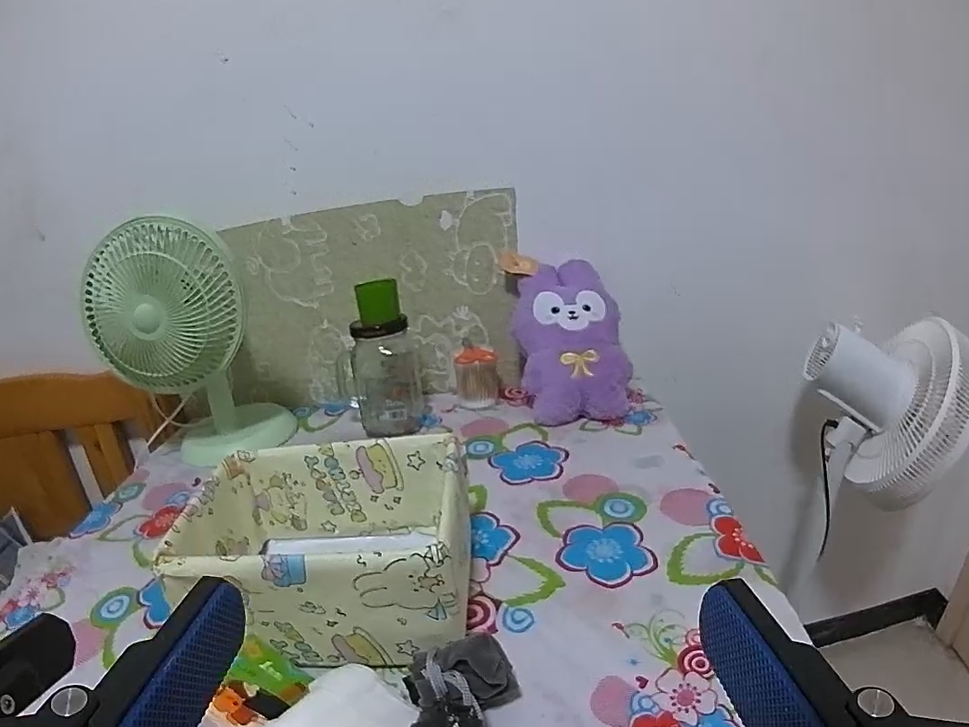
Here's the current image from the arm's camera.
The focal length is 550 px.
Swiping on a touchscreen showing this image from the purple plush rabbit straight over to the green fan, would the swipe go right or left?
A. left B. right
A
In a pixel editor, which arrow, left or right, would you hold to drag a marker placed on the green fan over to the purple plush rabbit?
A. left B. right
B
